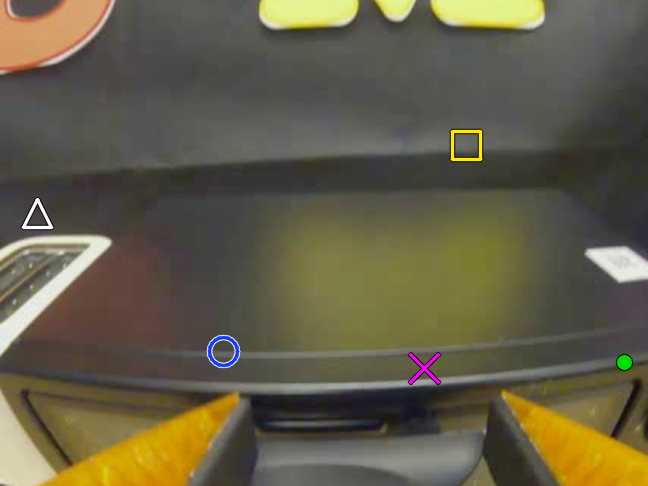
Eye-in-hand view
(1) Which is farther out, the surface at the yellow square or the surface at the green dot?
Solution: surface at the yellow square
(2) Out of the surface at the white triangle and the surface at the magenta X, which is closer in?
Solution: surface at the magenta X
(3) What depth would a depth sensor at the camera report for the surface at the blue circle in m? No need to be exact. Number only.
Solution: 0.17
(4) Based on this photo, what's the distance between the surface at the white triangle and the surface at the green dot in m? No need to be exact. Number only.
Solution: 0.62
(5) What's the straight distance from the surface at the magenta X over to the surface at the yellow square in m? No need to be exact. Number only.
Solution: 0.42
